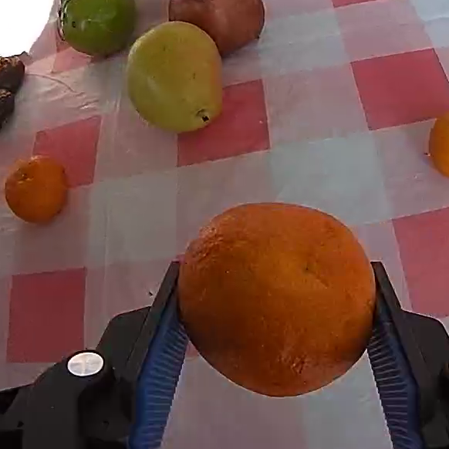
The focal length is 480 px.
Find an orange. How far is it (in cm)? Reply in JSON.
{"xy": [273, 281], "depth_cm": 8.8}
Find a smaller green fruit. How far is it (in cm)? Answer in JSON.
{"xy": [98, 14], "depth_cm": 29.5}
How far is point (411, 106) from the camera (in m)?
0.26
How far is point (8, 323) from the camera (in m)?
0.23
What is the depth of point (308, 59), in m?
0.29
